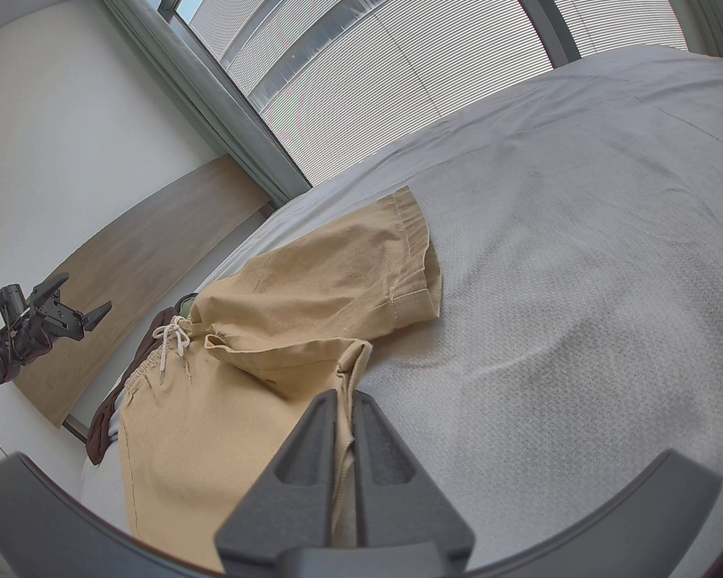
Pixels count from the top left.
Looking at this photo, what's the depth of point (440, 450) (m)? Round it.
0.08 m.

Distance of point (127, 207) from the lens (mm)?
Somewhere near 718 mm.

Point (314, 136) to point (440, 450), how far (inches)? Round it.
roughly 52 in

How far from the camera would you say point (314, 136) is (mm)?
1066 mm or so.

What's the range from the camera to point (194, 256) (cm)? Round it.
Maybe 91 cm.

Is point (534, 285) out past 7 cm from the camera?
Yes

